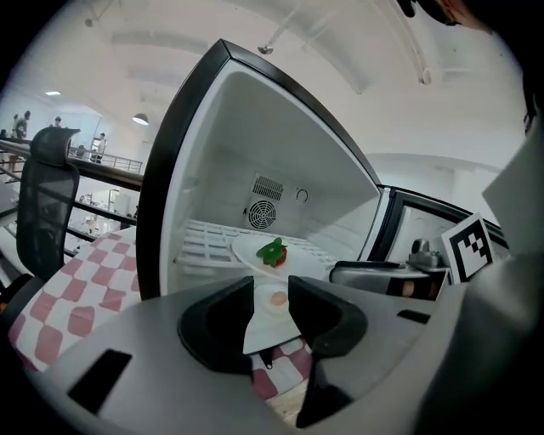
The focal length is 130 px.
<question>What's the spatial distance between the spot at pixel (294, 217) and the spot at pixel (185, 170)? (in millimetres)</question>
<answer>About 353 millimetres.</answer>
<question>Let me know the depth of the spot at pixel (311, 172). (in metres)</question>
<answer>Somewhere near 0.272 metres.</answer>
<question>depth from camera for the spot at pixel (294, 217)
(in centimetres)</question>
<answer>Somewhere near 40.4 centimetres.</answer>
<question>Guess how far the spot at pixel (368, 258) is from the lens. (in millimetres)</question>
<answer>250 millimetres from the camera.</answer>
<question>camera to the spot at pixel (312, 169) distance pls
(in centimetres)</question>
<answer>25.8 centimetres, roughly.</answer>
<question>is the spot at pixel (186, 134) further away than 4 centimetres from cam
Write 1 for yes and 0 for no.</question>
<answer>1</answer>
